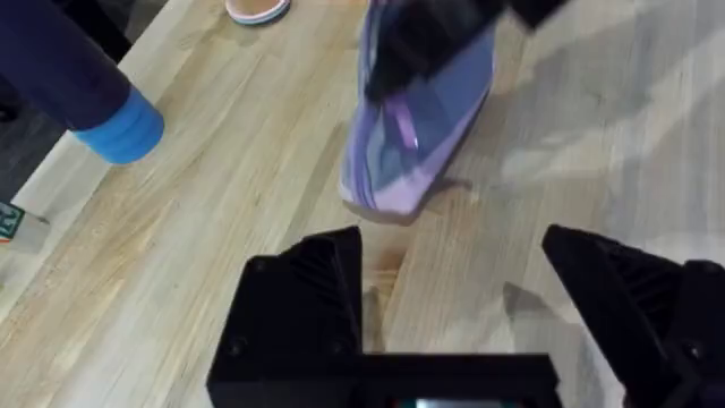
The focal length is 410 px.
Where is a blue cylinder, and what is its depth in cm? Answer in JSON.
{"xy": [119, 125], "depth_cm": 39.0}
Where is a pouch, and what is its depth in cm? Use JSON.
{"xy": [414, 135], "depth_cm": 28.9}
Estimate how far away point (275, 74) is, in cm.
45.2
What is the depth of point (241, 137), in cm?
41.9
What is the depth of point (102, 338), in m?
0.34
